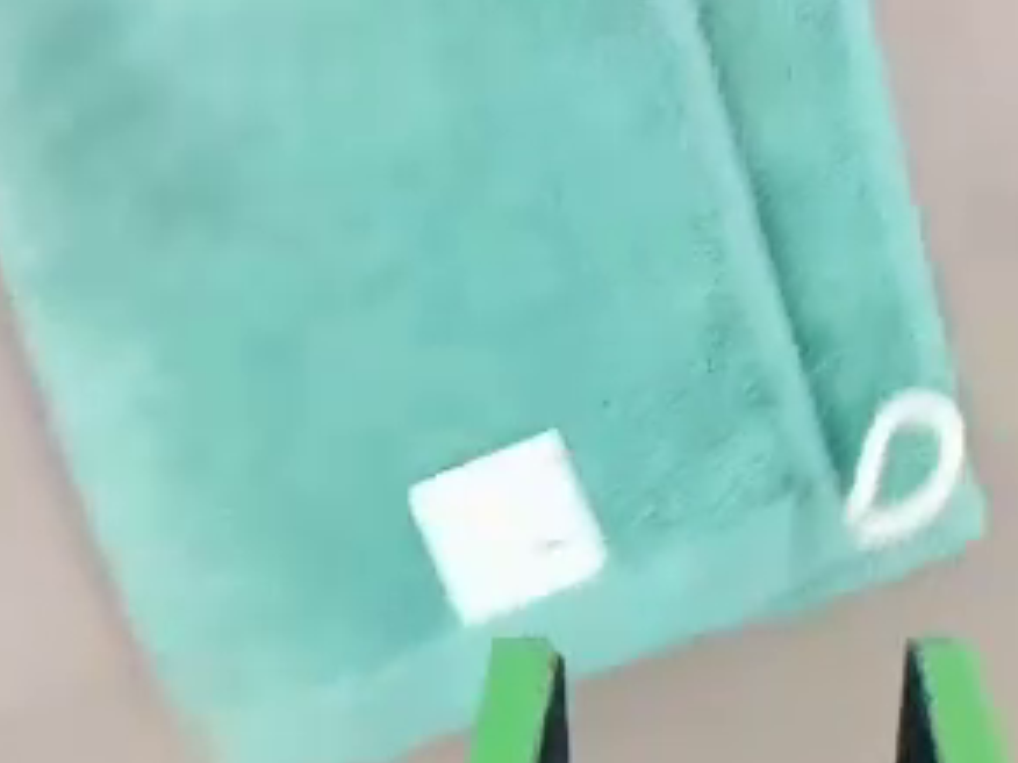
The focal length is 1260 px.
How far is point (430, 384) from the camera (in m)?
0.262
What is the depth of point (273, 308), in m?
0.253
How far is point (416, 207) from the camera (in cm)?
25.4
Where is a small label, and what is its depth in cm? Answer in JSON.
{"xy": [503, 520], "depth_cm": 27.1}
